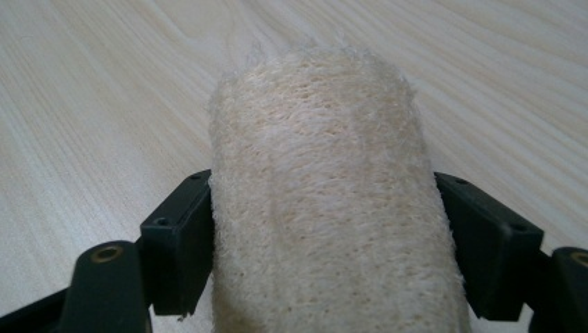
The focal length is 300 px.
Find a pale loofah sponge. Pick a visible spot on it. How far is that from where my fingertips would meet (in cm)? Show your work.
Where the fingertips would meet: at (317, 183), depth ≈ 11.2 cm
Pale loofah sponge: at (326, 201), depth ≈ 6.5 cm
Forward = object depth − fingertip depth = 6.5 − 11.2 = -4.7 cm
Right of the fingertips ≈ -0.2 cm
Down from the fingertips ≈ 0.1 cm
Total distance = √(forward² + right² + down²) = √((-4.7)² + (-0.2)² + 0.1²) = 4.7 cm
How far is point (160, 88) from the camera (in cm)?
14.3
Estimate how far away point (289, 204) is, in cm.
6.5
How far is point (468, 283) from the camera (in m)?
0.072
